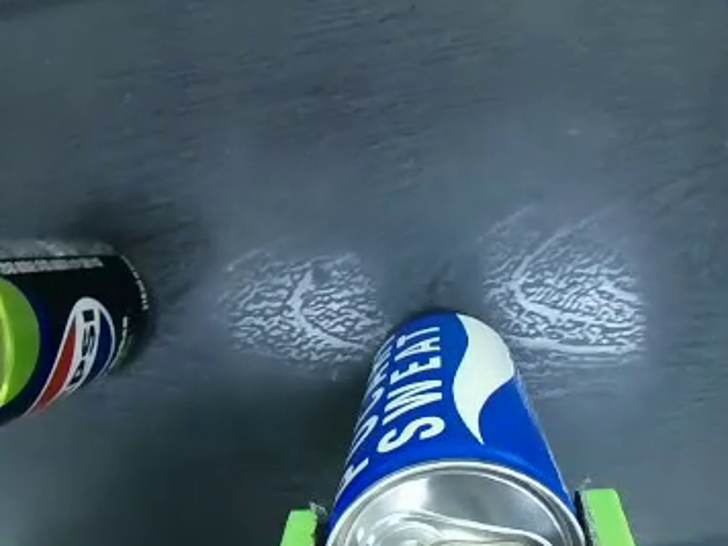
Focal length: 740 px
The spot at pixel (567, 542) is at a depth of 12.3 cm.
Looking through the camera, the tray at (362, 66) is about 26.3 cm away.
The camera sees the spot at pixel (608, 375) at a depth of 26.4 cm.
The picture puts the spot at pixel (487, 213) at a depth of 26.3 cm.
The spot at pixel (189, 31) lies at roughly 26.6 cm from the camera.
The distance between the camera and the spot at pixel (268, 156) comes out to 26.6 cm.
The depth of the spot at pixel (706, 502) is 26.7 cm.
